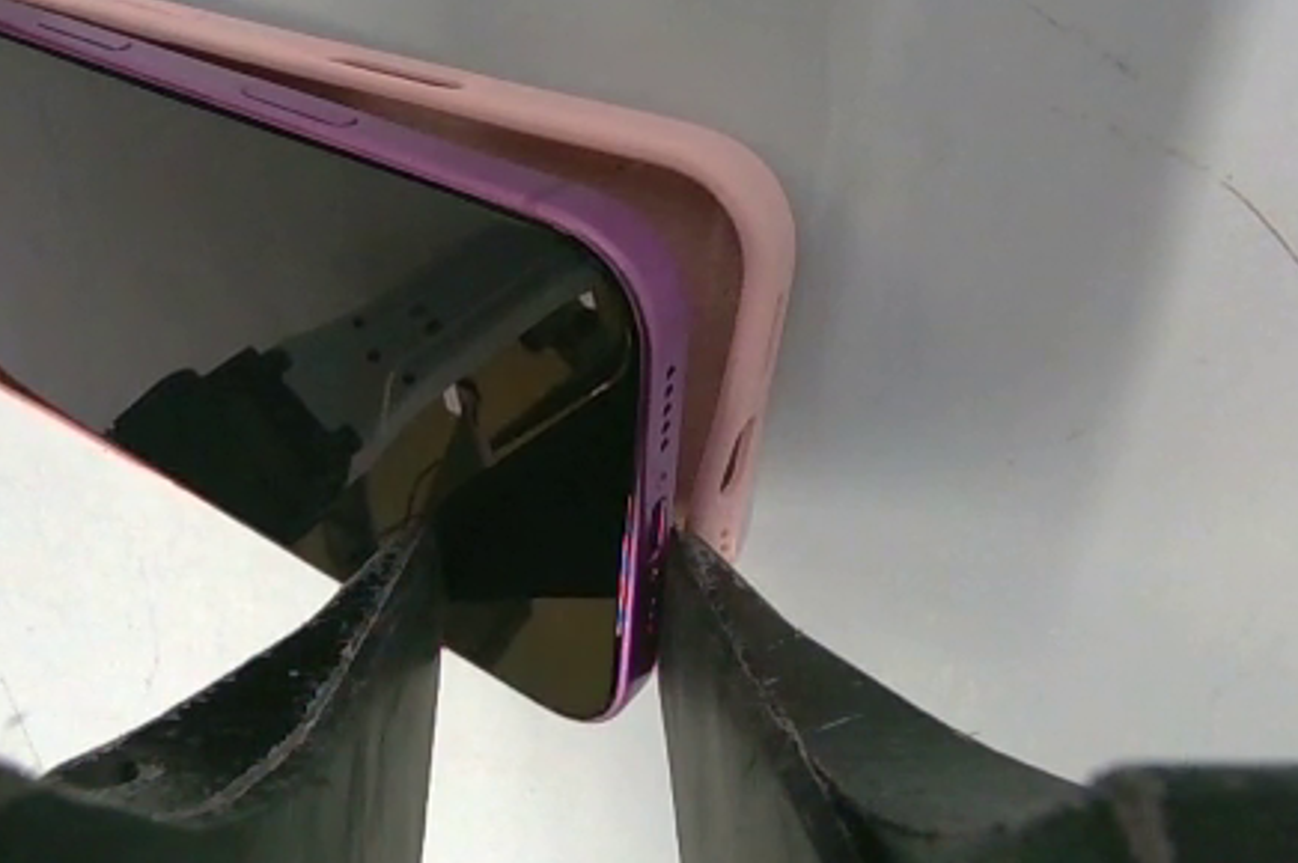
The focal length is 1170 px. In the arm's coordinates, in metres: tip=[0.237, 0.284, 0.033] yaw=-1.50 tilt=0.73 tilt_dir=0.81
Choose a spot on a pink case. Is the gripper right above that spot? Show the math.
Pink case: at (710, 272)
Where the gripper would land: (549, 560)
Error right in the picture ≈ 0.016 m
Error up in the picture ≈ 0.037 m
Picture right, in the arm's axes = (cos(yaw), sin(yaw)) = (cos(-1.50), sin(-1.50)) = (0.071, -0.997)
Picture up, in the arm's axes = (-sin(yaw), cos(yaw)) = (0.997, 0.071)
Move = error right · picture right + error up · picture up = 0.016 · (0.071, -0.997) + 0.037 · (0.997, 0.071) = (0.038, -0.013) m
New position = tip + move = (0.237, 0.284) + (0.038, -0.013) = (0.275, 0.271) m
Distance to move = √(0.038² + (-0.013)²) = 0.040 m
Lined up (within 0.02 m)? 0.040 ≥ 0.02, so no
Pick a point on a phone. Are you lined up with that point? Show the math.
Phone: at (248, 302)
Where the gripper would land: (549, 560)
Error right in the picture ≈ -0.044 m
Error up in the picture ≈ 0.029 m
Picture right, in the arm's axes = (cos(yaw), sin(yaw)) = (cos(-1.50), sin(-1.50)) = (0.071, -0.997)
Picture up, in the arm's axes = (-sin(yaw), cos(yaw)) = (0.997, 0.071)
Move = error right · picture right + error up · picture up = -0.044 · (0.071, -0.997) + 0.029 · (0.997, 0.071) = (0.026, 0.046) m
New position = tip + move = (0.237, 0.284) + (0.026, 0.046) = (0.263, 0.330) m
Distance to move = √(0.026² + 0.046²) = 0.053 m
Lined up (within 0.02 m)? 0.053 ≥ 0.02, so no
